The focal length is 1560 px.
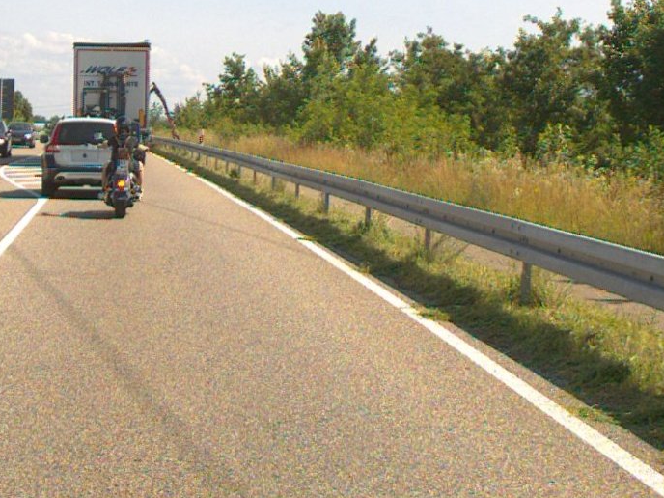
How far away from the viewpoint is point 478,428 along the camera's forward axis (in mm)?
8152

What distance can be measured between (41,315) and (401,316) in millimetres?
2880

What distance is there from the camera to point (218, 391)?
900 cm

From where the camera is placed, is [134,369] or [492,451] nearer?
[492,451]

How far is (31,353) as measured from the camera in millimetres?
10152

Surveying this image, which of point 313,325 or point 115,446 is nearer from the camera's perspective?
point 115,446

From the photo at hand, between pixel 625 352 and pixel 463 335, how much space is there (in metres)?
1.83

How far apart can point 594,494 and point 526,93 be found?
164 ft

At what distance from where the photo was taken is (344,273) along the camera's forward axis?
1607cm

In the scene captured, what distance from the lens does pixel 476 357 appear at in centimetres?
1063

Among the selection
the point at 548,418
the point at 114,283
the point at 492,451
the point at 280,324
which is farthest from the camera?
the point at 114,283

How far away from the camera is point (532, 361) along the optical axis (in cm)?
1045

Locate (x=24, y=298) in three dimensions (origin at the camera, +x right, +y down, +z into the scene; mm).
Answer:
(-2624, 417, 13220)

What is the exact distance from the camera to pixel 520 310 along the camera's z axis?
12.6 m

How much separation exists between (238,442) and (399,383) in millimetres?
2055

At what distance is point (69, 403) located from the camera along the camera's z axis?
8.38 m

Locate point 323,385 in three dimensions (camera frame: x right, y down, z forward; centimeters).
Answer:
(-5, 76, 935)

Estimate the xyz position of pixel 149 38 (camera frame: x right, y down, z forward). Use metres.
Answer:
(-6.13, -6.77, 52.02)

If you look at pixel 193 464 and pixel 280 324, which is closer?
pixel 193 464

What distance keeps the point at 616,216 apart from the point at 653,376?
464 inches

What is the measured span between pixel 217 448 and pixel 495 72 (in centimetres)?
5790

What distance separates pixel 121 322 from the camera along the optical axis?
1189 centimetres

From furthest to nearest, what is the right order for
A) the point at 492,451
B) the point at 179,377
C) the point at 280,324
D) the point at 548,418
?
1. the point at 280,324
2. the point at 179,377
3. the point at 548,418
4. the point at 492,451
